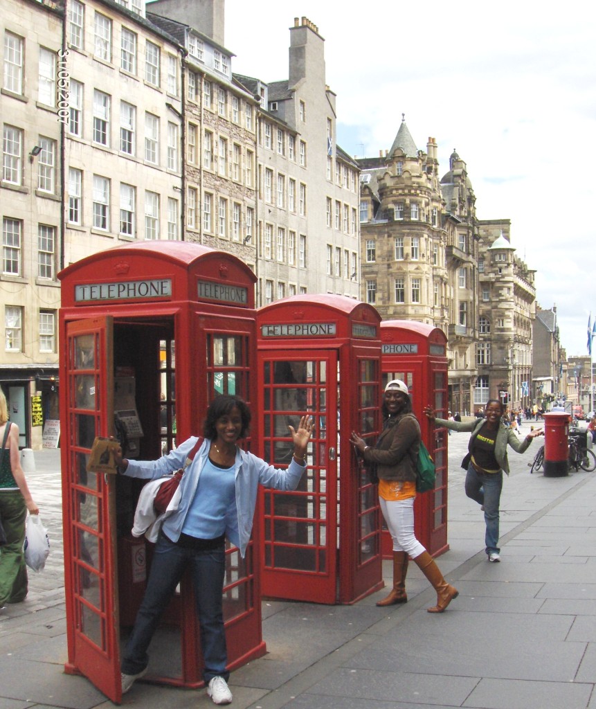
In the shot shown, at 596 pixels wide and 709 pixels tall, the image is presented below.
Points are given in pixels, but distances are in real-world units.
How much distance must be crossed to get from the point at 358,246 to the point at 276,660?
5878 cm

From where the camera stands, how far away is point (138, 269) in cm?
592

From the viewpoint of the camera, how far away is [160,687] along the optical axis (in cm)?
589

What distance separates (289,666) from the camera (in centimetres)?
632

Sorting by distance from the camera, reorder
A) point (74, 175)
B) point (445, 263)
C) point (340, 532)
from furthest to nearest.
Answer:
point (445, 263)
point (74, 175)
point (340, 532)

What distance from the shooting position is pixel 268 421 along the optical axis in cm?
816

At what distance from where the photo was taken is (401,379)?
10320 millimetres

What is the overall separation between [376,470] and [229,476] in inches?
96.2

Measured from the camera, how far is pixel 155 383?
700 centimetres

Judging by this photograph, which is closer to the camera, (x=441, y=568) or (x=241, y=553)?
(x=241, y=553)

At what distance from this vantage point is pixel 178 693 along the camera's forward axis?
5789 millimetres

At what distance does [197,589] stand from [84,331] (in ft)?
5.59

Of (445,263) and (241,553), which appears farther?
(445,263)

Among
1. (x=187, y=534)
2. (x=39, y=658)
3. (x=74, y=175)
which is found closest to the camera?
(x=187, y=534)

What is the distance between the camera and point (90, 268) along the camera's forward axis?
240 inches

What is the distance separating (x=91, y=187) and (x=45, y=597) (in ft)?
92.6

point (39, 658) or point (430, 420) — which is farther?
point (430, 420)

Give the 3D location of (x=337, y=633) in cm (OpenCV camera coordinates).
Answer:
(30, 211, 712)

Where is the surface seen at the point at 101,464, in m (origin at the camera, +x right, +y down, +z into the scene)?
(-1.12, 0.63, 5.40)

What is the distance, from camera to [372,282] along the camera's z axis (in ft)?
241

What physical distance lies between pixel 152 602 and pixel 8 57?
96.3 ft

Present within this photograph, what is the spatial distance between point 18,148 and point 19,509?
25.9 meters

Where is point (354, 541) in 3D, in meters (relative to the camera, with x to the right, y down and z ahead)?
(0.48, 1.58, 8.02)
